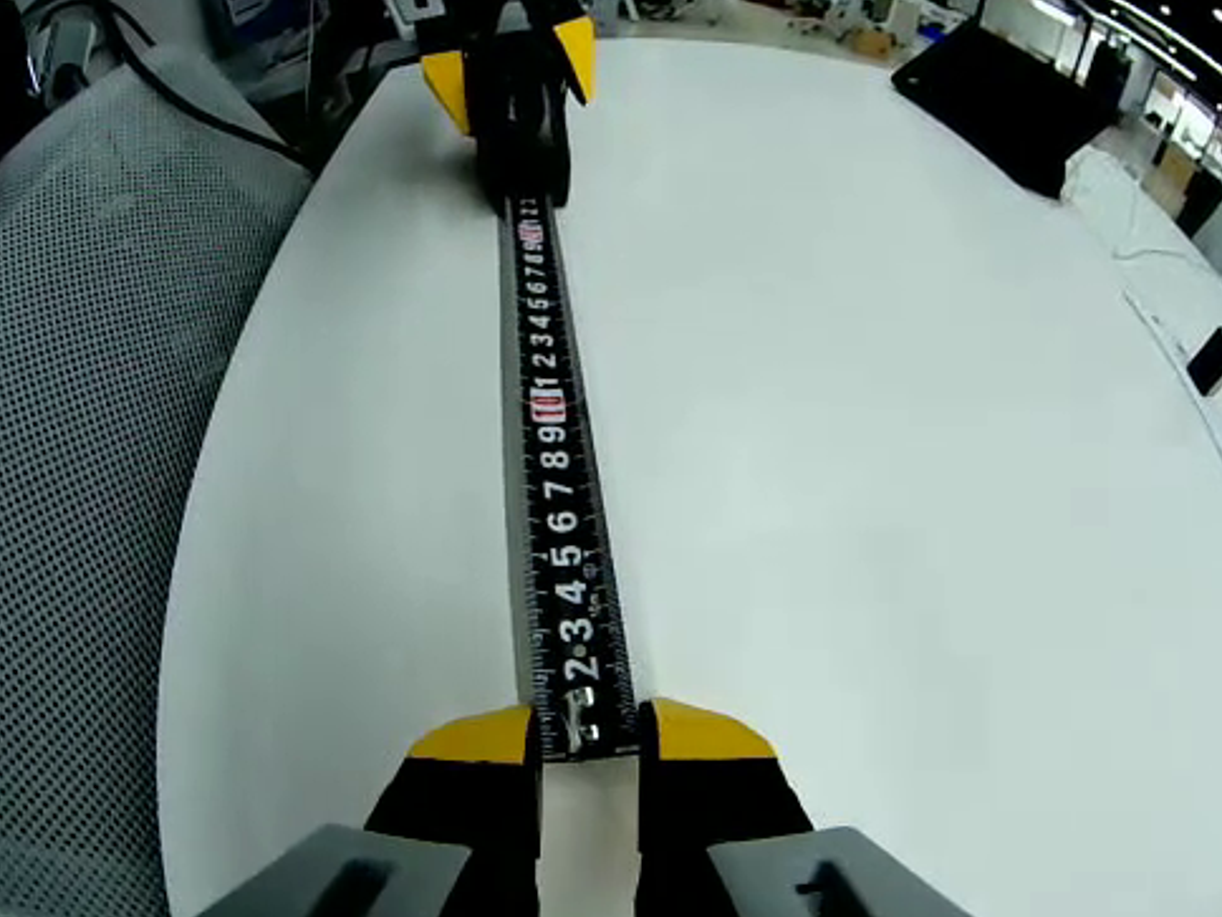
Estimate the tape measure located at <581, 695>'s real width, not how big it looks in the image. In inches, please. 0.9
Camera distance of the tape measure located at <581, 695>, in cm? 11.4
